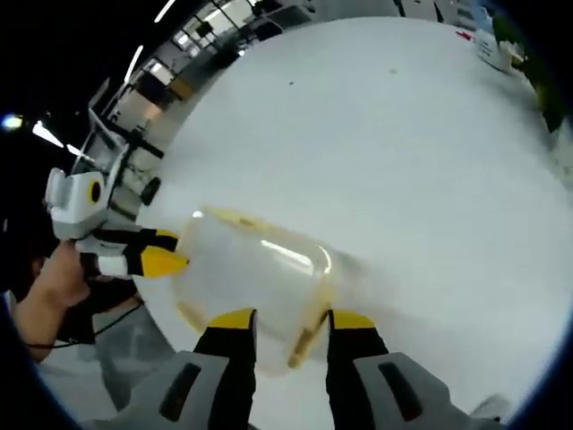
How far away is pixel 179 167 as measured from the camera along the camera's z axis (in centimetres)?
43.6

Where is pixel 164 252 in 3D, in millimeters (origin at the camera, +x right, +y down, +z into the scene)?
(-121, 31, 154)

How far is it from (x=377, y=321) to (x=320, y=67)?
1.500 ft

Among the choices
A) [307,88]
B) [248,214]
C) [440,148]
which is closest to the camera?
[440,148]

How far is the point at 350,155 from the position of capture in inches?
8.34

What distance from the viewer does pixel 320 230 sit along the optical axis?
201 millimetres

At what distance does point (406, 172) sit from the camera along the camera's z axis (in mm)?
173

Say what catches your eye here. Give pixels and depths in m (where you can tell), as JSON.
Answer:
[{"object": "broad bare tabletop", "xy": [403, 134], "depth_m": 0.186}, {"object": "container", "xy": [255, 269], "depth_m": 0.194}, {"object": "yellow latch", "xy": [302, 344]}]

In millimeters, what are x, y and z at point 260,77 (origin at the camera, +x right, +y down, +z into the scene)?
(-82, -401, 417)

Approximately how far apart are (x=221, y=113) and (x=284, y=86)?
0.193 metres

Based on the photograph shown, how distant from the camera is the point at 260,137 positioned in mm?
301

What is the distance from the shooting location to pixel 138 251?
0.137m

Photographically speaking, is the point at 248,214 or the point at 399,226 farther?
the point at 248,214

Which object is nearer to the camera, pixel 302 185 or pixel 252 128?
pixel 302 185

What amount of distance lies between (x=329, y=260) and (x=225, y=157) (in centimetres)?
27.3

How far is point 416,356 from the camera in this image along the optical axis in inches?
4.40

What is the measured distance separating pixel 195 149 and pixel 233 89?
24.1 cm

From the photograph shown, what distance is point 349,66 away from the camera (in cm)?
27.2
